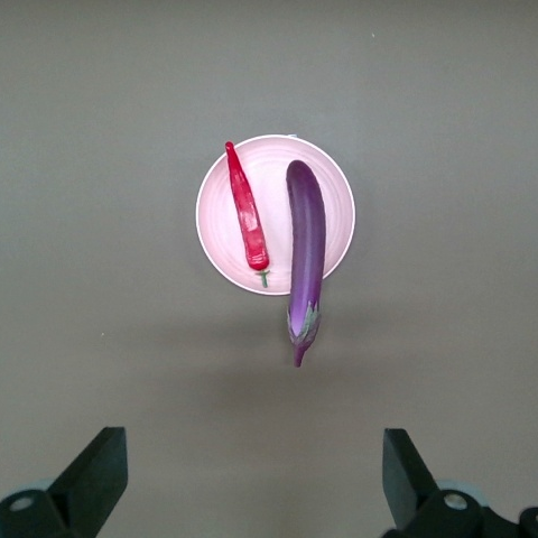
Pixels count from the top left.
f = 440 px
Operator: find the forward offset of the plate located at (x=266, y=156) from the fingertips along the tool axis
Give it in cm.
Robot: 40.2
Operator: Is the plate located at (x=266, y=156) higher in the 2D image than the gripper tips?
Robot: yes
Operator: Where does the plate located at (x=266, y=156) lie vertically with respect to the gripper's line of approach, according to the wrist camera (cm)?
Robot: up: 17.6
